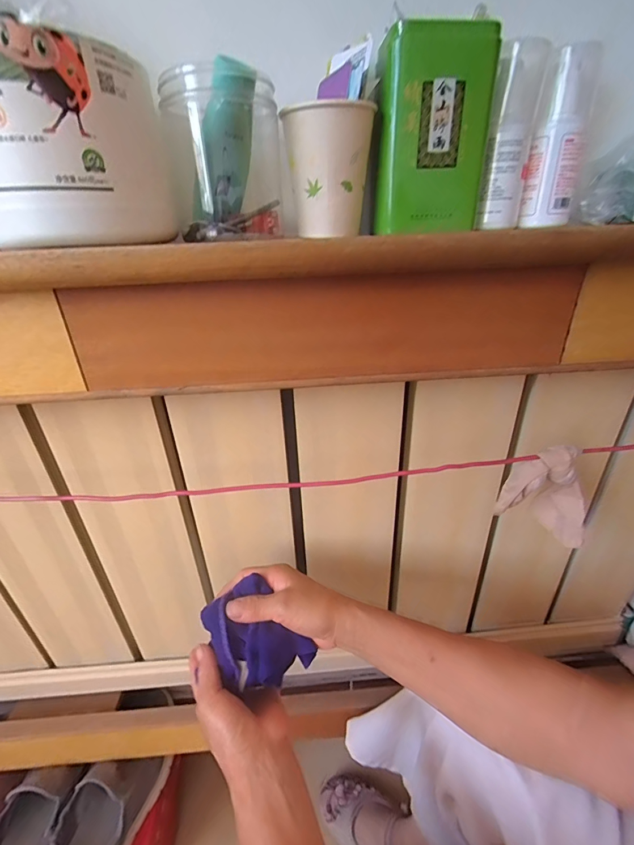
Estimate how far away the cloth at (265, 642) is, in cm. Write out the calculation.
Edge pixels: (213, 600), (279, 688)
Real size ≈ 10.5 cm
Size in pixels = √((279 - 213)² + (688 - 600)²) = 110 px
Focal length ≈ 370 px
Distance from the camera = focal length · real size / size in pixels = 370 · 10.5 / 110 = 35.3 cm
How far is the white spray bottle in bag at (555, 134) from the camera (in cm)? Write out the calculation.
Edge pixels: (581, 42), (540, 227)
Real size ≈ 15.5 cm
Size in pixels = √((581 - 540)² + (227 - 42)²) = 189 px
Distance from the camera = focal length · real size / size in pixels = 370 · 15.5 / 189 = 30.3 cm
